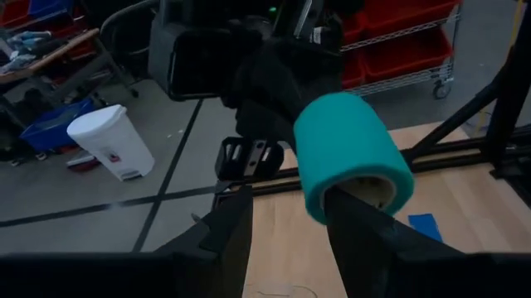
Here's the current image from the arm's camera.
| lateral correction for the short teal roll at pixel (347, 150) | right |
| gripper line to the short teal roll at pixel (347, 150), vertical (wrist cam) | 2 cm up |
